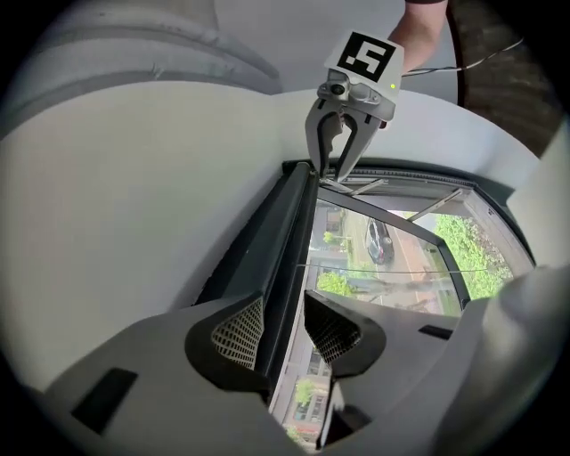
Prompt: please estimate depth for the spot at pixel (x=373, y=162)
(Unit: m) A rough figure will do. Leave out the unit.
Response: 0.43

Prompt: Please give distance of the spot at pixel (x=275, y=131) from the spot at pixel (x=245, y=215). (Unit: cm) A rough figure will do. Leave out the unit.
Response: 28

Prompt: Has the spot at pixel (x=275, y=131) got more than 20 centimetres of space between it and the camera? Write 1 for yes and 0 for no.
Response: 1

